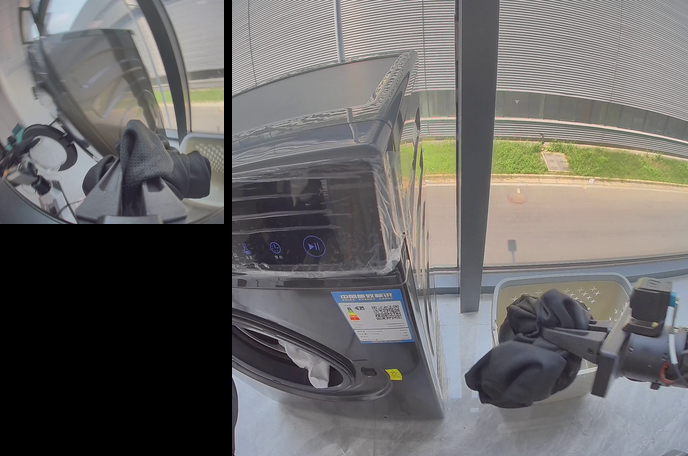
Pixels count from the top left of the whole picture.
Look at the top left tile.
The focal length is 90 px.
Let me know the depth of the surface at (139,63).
34.9 cm
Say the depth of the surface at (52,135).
58.5 cm
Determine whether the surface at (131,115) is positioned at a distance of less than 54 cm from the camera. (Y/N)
Y
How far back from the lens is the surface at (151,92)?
41.2 cm
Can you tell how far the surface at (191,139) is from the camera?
29.2 cm
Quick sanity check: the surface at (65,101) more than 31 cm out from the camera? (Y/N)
N
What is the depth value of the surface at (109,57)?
24.5 cm
